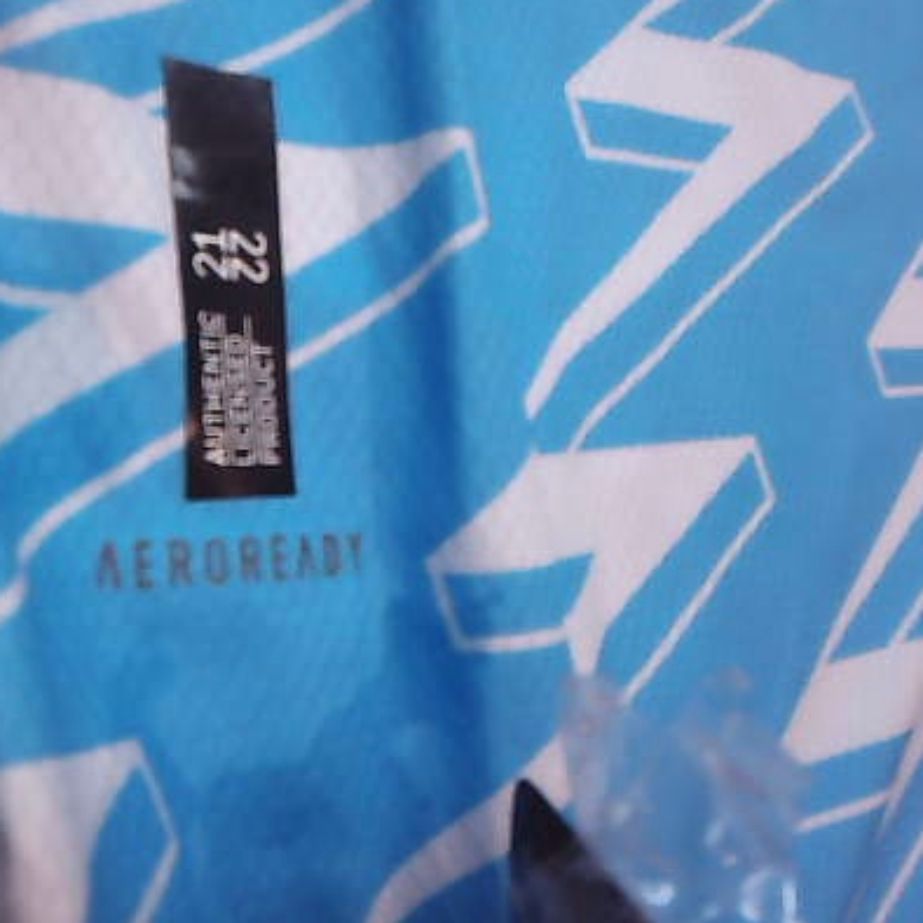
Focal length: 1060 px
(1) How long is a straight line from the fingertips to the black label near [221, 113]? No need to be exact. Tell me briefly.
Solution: Looks like 76 mm.
